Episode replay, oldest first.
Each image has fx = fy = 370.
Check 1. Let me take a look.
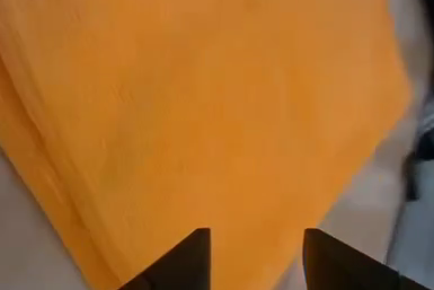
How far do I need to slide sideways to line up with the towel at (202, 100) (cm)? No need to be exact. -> left by 2 cm
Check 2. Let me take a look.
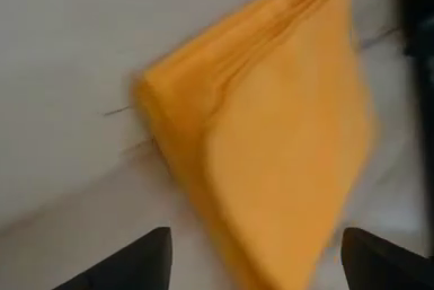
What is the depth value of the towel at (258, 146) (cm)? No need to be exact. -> about 20 cm
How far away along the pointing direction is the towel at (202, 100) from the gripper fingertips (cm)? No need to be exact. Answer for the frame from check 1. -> about 7 cm
